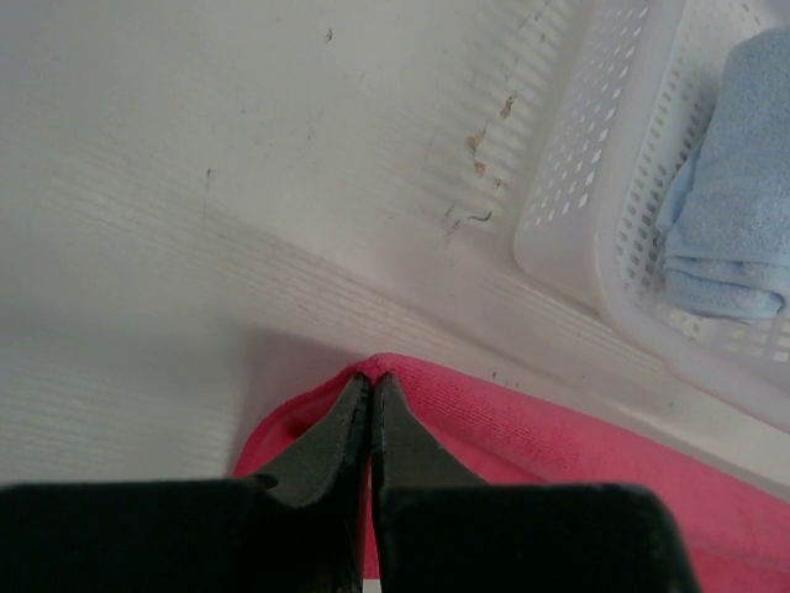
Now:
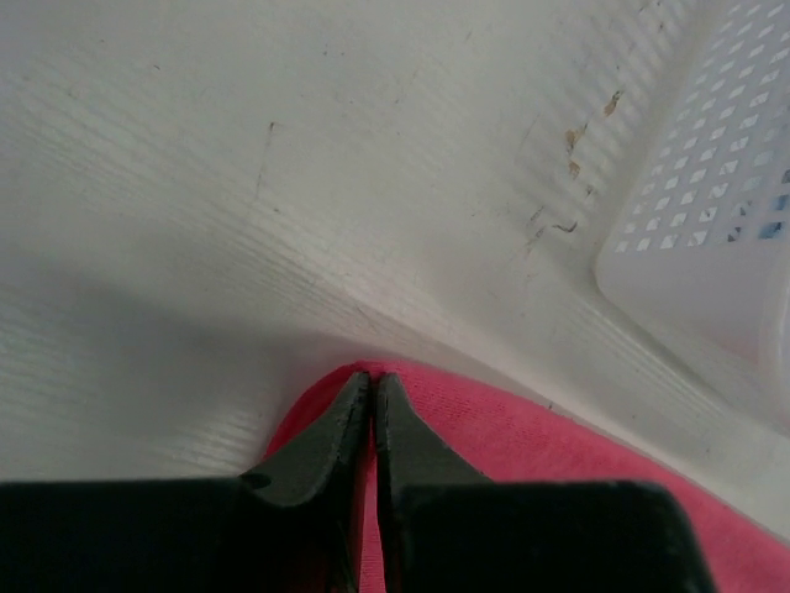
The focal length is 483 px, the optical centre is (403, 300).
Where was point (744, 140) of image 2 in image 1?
[596, 122]
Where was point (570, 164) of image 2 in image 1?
[476, 164]
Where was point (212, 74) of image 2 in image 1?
[157, 141]
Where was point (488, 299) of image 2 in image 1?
[416, 286]
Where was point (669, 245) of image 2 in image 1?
[552, 217]
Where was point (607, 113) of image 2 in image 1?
[504, 116]
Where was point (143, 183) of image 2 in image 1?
[115, 229]
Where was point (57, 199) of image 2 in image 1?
[53, 249]
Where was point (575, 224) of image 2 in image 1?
[490, 213]
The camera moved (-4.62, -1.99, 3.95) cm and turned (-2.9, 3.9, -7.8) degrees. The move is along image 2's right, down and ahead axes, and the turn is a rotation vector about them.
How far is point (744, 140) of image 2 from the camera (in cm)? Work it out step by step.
Match in image 1: (596, 122)
Lens distortion: small
Without the rotation = (596, 122) rotated by (2.9, -3.9, 7.8) degrees = (586, 125)
Disparity in x = 586 − 744 = -158 px
Pixels from centre = 586 − 403 = 183 px
Depth = (focal length × move right − pixels from centre × move ahead) ÷ disparity = (483 × (-4.62) − 183 × 3.95) ÷ (-158) = (-2231.46 − 722.85) ÷ (-158) = -2954.31 ÷ (-158) = 18.7 cm
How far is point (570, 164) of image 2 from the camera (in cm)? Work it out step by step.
Match in image 1: (476, 164)
Lens distortion: small
Without the rotation = (476, 164) rotated by (2.9, -3.9, 7.8) degrees = (463, 148)
Disparity in x = 463 − 570 = -107 px
Pixels from centre = 463 − 403 = 60 px
Depth = (focal length × move right − pixels from centre × move ahead) ÷ disparity = (483 × (-4.62) − 60 × 3.95) ÷ (-107) = (-2231.46 − 237) ÷ (-107) = -2468.46 ÷ (-107) = 23.1 cm
